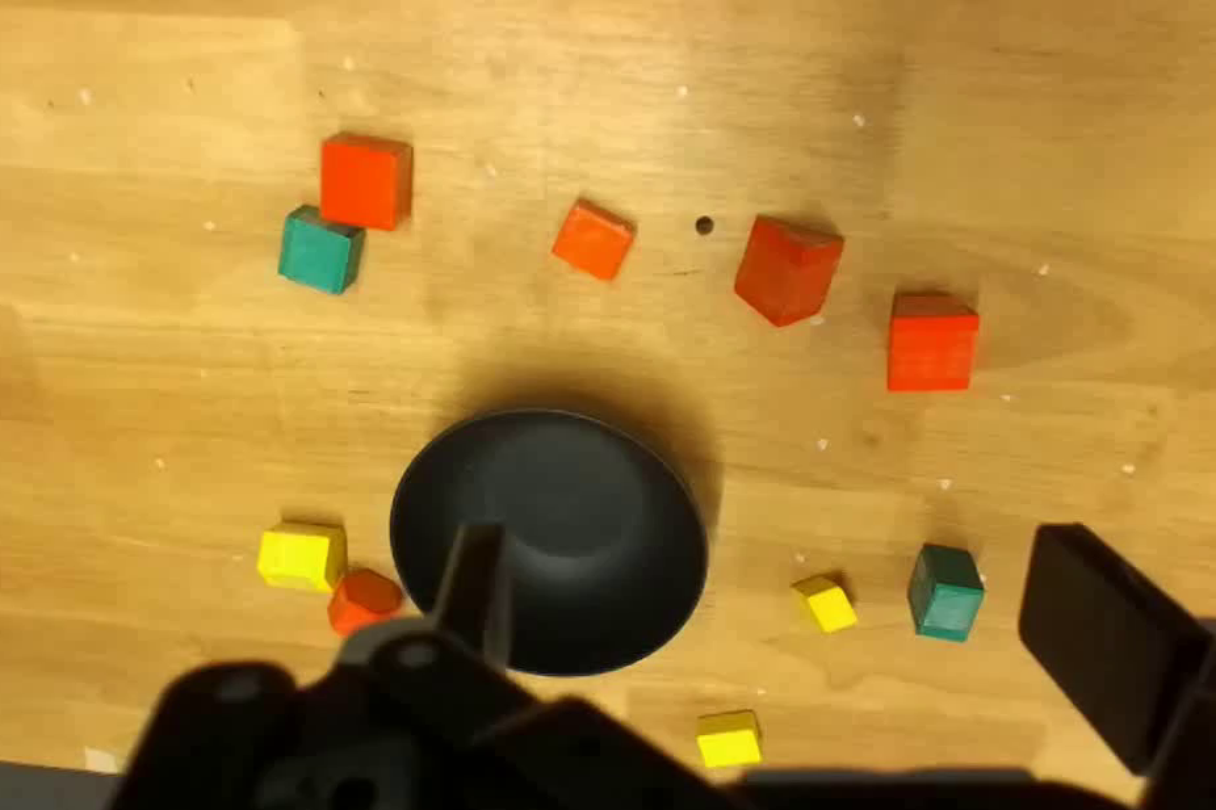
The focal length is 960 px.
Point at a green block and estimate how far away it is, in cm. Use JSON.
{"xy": [319, 252], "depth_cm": 48.6}
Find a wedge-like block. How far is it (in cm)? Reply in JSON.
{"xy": [788, 271], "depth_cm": 45.2}
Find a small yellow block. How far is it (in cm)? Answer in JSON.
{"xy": [825, 607], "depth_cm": 56.1}
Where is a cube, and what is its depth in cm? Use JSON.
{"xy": [363, 183], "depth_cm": 46.3}
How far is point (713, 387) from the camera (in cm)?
52.4
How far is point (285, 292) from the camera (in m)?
0.525
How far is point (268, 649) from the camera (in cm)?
65.4
